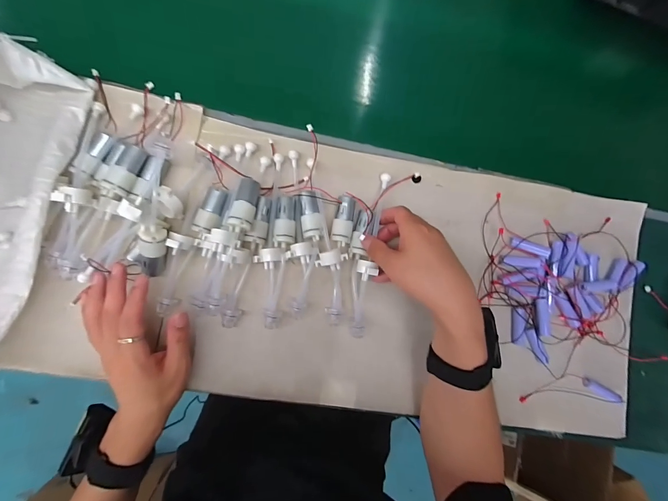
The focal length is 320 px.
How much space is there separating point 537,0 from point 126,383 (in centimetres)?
87.0

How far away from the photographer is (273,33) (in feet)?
1.922

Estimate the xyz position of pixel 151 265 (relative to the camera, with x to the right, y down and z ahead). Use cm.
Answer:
(-20.9, 1.7, 37.0)

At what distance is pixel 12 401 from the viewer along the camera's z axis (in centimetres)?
115.6

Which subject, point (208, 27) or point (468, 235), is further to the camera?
point (208, 27)

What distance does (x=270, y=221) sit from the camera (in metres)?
0.402

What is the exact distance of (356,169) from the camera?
0.429 metres

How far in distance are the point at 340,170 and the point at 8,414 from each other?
1563 mm

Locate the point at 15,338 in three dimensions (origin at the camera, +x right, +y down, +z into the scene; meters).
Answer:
(-0.353, 0.097, 0.357)

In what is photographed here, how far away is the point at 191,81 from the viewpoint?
21.21 inches

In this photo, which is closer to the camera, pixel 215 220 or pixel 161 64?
pixel 215 220

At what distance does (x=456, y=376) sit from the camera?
13.36 inches

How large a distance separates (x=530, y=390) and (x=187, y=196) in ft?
1.686

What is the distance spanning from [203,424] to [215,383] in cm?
19.1

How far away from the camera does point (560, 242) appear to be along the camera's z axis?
1.464 feet

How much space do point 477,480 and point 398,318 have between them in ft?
0.632

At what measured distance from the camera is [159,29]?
0.483 metres

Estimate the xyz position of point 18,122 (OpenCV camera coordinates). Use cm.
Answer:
(-37.5, -15.2, 38.4)

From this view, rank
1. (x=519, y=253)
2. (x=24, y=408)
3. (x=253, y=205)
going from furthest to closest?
(x=24, y=408) → (x=519, y=253) → (x=253, y=205)

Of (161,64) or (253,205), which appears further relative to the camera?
(161,64)

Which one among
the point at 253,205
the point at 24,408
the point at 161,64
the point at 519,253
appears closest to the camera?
the point at 253,205

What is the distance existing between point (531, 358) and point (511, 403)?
0.072 m

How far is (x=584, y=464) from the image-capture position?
0.728 meters
